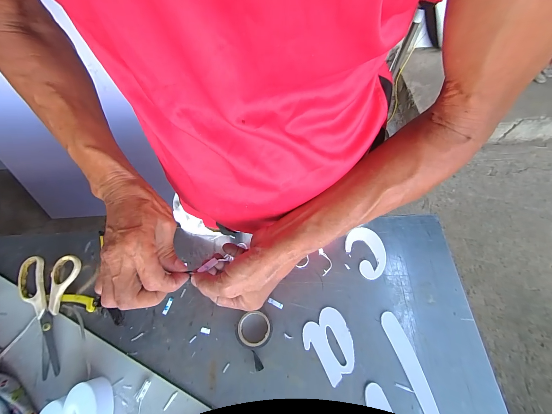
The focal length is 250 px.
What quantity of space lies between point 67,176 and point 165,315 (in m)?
1.289

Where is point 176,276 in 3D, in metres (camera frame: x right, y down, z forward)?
(-0.109, 0.077, 0.274)

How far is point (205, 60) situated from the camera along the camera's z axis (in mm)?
170

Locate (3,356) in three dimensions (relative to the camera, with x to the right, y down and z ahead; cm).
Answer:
(-40.5, 22.2, 37.1)

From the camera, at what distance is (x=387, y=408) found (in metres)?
0.343

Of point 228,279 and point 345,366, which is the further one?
point 345,366

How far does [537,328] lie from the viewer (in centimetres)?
107.6

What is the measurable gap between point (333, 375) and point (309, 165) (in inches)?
12.19

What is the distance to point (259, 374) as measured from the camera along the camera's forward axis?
36.4 cm

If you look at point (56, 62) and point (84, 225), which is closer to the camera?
point (56, 62)

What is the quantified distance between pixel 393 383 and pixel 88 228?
148.3 cm

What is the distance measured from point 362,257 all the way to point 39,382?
1.719 ft

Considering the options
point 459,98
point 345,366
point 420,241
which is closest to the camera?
point 459,98

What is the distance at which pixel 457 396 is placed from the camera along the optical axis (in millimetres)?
350

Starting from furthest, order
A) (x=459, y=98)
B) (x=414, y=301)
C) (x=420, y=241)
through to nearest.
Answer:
(x=420, y=241) → (x=414, y=301) → (x=459, y=98)

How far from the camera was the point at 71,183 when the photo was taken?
1.287 meters

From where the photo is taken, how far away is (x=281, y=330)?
0.388m

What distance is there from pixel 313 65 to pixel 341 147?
0.100 meters

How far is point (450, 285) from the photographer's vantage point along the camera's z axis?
41.0 cm

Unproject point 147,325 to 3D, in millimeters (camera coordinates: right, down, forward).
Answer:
(-204, 188, 395)

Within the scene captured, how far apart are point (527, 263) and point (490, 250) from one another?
6.87 inches

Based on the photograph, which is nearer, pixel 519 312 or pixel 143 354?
pixel 143 354

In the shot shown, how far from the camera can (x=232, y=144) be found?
228mm
